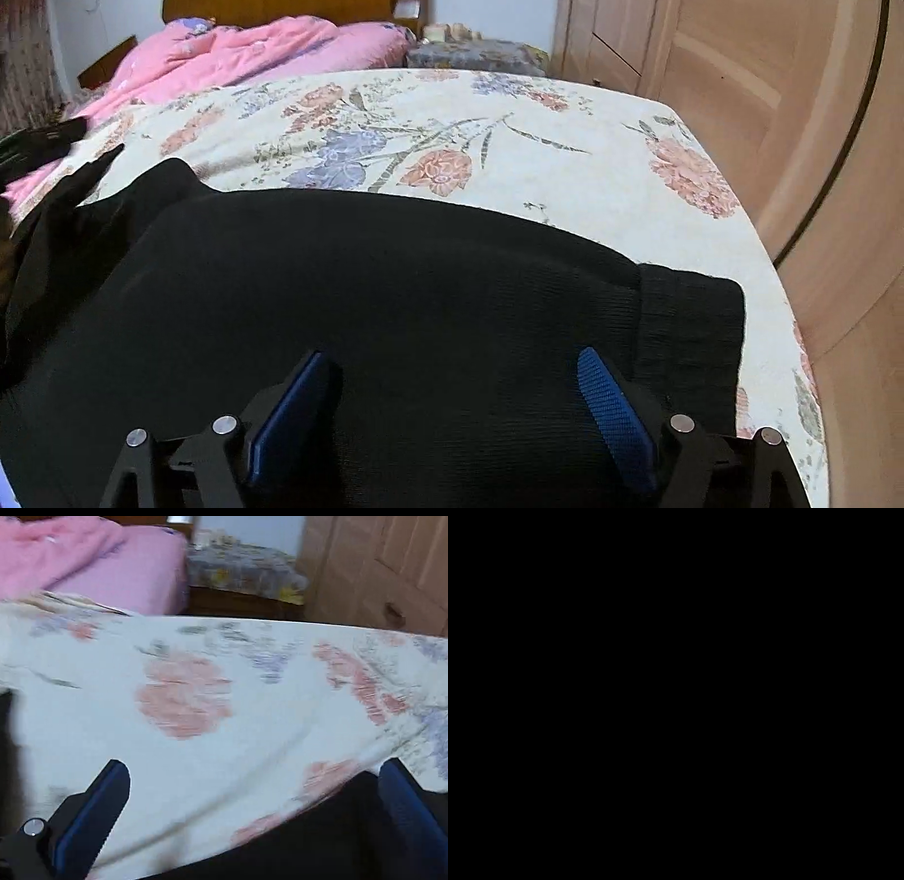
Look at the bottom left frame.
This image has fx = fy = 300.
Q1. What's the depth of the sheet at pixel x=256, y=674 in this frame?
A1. It's about 29.7 centimeters away.

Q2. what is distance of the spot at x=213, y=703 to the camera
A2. Its depth is about 26.5 centimeters.

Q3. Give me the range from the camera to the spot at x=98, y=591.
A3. I'd say 68.1 centimeters.

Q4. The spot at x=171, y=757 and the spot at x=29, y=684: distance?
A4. About 17.3 centimeters.

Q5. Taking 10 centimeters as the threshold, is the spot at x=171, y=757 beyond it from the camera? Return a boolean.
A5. True

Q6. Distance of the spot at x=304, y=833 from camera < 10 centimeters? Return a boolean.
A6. False

